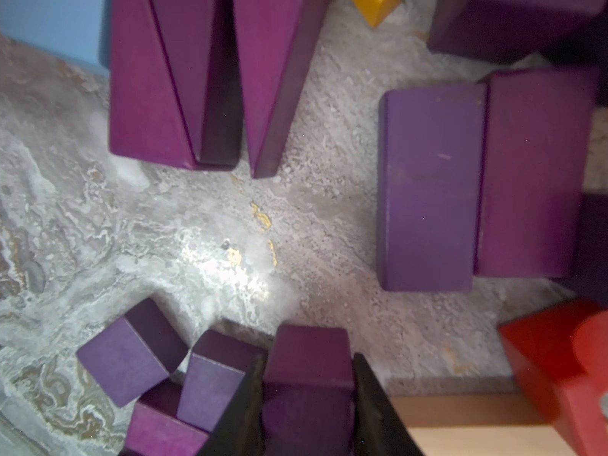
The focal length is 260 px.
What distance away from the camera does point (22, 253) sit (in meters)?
0.117

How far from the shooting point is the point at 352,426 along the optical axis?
8.0 centimetres

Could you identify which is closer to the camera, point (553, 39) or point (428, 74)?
point (553, 39)

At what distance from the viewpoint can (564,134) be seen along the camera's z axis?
0.074 metres

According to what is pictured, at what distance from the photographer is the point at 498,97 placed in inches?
2.91

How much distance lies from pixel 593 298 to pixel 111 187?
173 millimetres

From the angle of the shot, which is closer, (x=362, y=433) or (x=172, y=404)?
(x=362, y=433)

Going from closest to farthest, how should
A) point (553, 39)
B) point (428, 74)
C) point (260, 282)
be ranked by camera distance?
point (553, 39)
point (428, 74)
point (260, 282)

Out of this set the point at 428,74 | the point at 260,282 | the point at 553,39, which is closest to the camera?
the point at 553,39

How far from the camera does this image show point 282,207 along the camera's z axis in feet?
0.331

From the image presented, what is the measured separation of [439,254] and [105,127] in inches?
5.25

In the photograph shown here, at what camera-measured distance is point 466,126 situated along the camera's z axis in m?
0.076

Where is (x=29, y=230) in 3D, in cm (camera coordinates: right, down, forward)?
(-12.2, 0.1, 11.5)

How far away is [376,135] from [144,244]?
10.4 cm

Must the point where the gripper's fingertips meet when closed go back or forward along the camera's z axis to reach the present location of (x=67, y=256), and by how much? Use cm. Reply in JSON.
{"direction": "forward", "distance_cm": 1.9}

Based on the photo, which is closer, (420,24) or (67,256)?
(420,24)

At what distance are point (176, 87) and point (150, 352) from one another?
9.1cm

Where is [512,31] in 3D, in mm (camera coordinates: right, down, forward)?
(55, -49, 67)

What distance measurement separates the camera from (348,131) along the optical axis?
93 mm

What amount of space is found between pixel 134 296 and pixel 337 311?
0.297 feet

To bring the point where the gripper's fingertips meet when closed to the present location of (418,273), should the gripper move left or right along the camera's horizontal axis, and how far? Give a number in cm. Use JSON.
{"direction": "right", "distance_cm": 3.7}

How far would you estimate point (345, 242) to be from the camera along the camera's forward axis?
0.101 meters

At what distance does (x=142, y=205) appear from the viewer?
0.351ft

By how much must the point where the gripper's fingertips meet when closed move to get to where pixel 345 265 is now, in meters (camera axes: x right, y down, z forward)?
(0.015, -0.035, 0.007)

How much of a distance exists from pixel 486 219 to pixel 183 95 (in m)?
0.095

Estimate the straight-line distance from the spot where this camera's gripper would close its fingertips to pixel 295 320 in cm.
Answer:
1.9

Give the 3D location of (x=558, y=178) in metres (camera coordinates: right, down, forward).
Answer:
(0.076, -0.014, 0.076)
